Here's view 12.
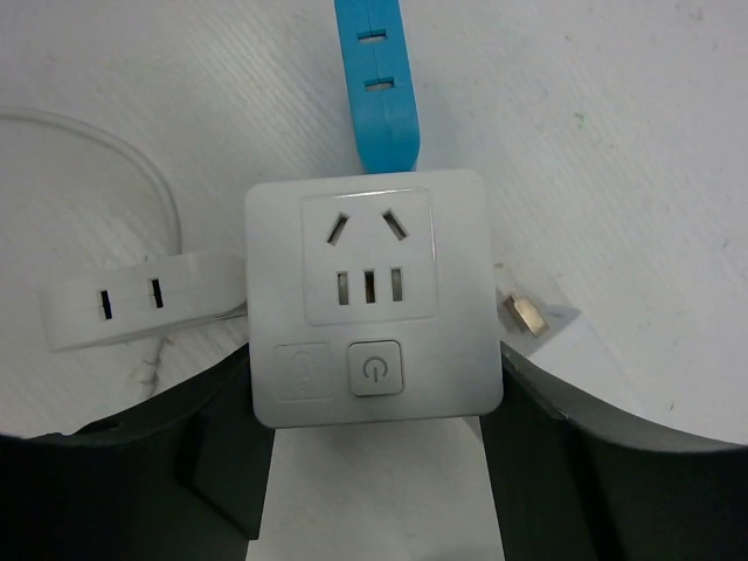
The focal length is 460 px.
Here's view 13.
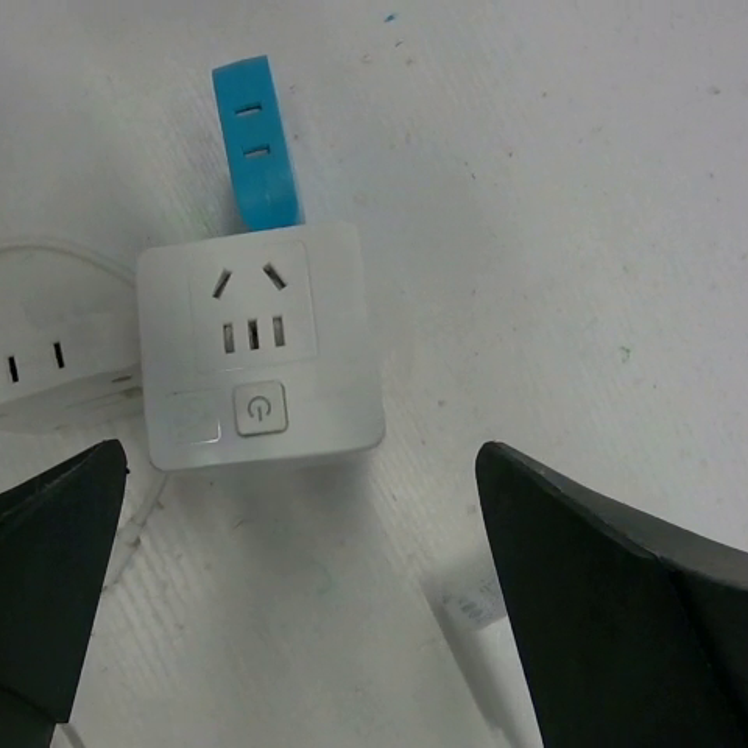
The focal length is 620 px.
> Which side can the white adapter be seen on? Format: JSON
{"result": "left"}
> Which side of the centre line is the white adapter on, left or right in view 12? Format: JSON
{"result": "left"}
